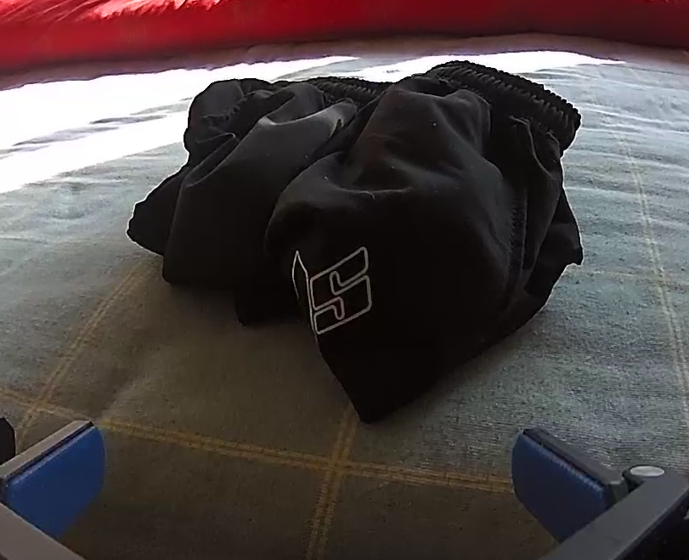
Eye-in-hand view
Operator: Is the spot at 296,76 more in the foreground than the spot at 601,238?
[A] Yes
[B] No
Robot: B
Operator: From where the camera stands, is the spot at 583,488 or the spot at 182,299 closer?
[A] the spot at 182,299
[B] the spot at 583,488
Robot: B
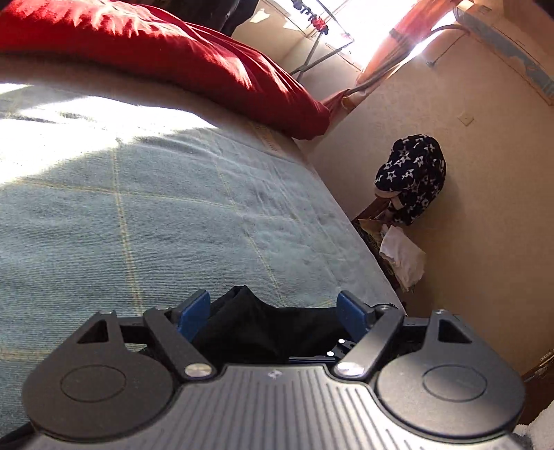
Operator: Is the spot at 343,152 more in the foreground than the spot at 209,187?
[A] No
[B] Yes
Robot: A
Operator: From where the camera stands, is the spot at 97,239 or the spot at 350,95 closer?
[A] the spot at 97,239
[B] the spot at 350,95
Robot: A
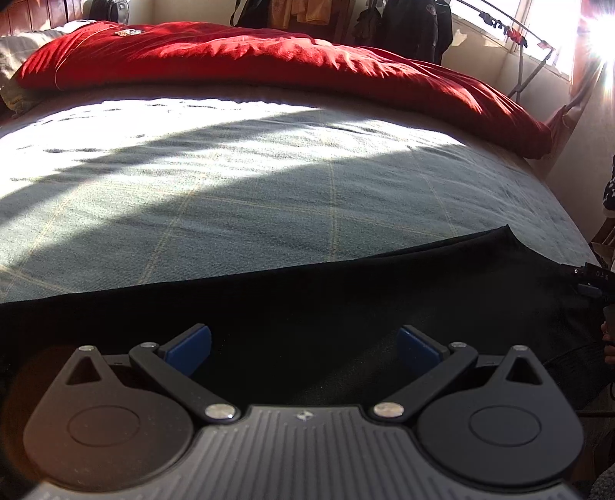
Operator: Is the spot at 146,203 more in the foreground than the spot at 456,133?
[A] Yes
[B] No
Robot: A
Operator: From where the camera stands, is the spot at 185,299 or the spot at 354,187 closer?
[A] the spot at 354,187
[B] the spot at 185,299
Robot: B
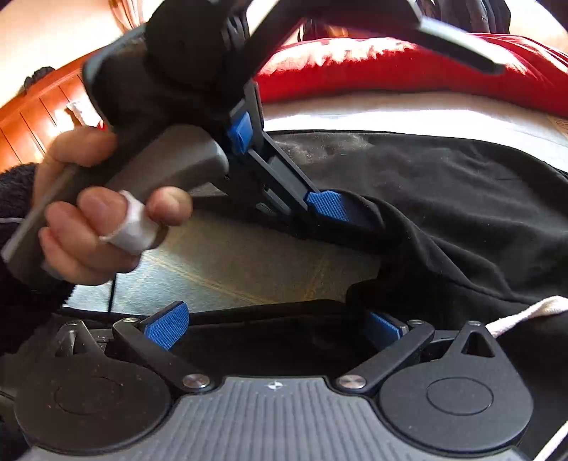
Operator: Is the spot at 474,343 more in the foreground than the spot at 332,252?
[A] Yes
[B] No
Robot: A
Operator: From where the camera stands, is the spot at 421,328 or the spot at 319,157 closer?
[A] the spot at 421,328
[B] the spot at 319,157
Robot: A
